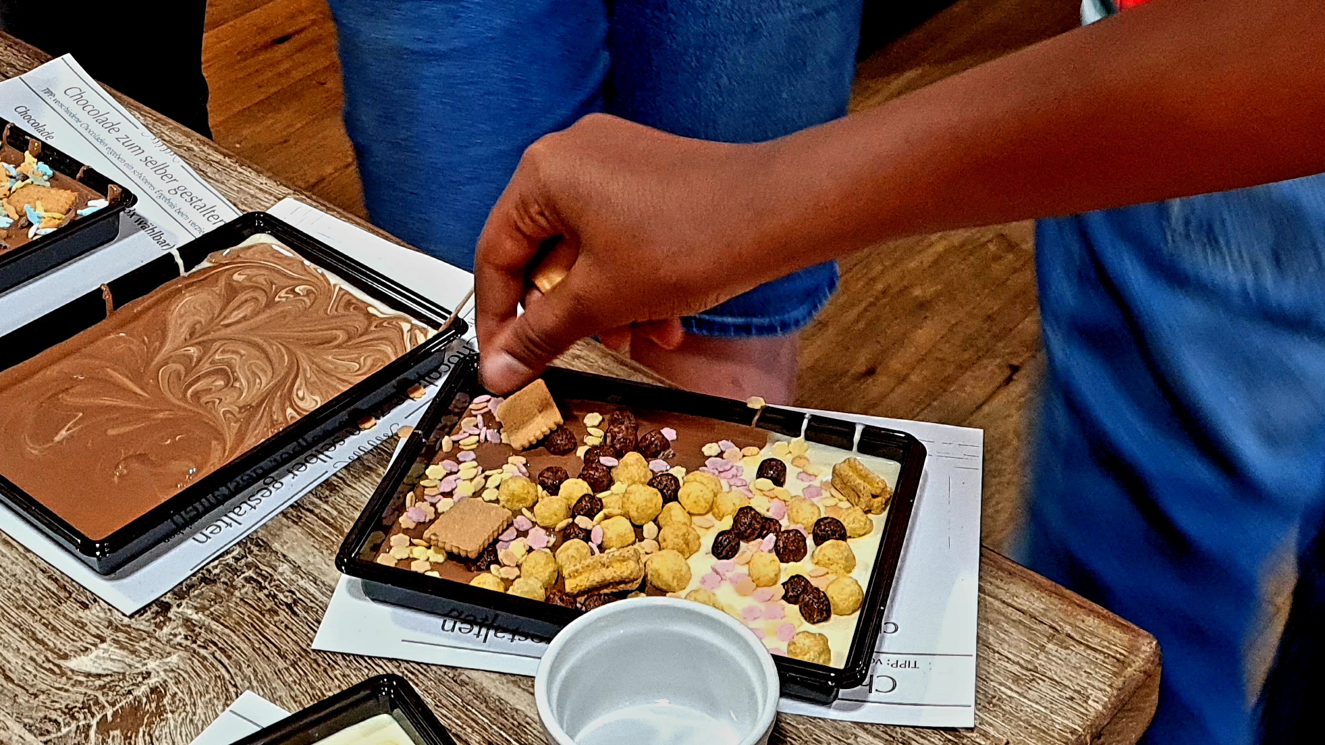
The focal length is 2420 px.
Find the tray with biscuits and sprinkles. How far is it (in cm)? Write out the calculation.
Position in the image: (644, 514)
Opposite edges: (377, 492), (900, 536)
Span in the image = sqrt((900 - 377)^2 + (536 - 492)^2) = 525 px
Physical span ≈ 19.2 cm
Distance = focal length * physical span / span in the image = 2420 * 19.2 / 525 = 88.5 cm
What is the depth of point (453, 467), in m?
0.903
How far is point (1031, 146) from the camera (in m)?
0.780
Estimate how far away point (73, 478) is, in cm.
90.7
